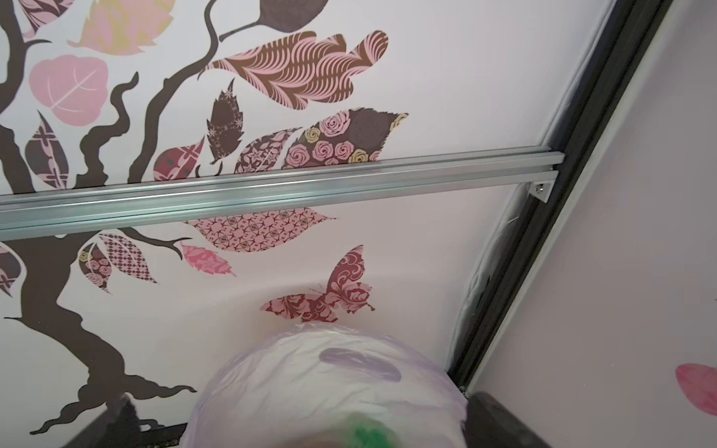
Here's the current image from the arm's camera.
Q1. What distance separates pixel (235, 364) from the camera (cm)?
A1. 30.7

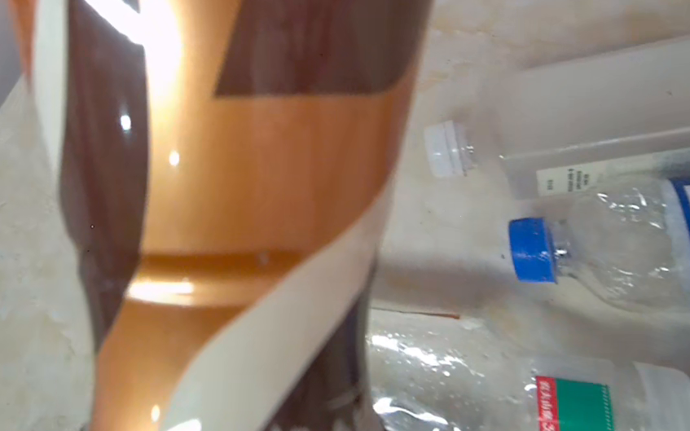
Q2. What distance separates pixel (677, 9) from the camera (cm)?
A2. 36.5

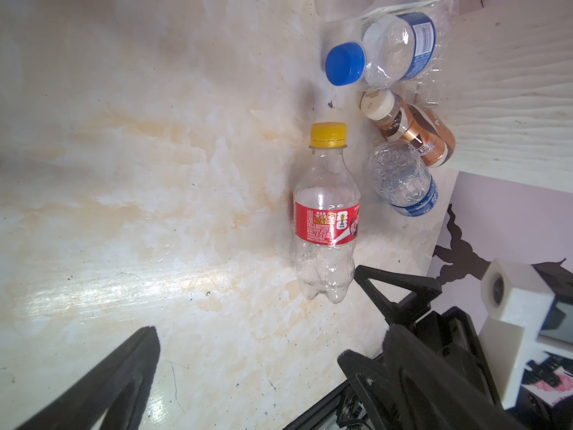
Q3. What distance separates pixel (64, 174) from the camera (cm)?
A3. 11.8

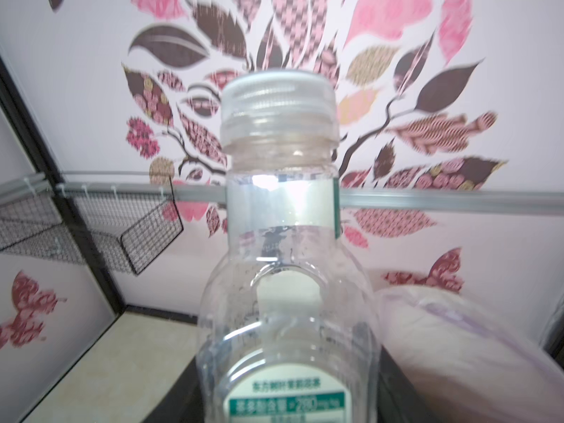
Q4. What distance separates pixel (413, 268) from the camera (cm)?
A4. 53.5

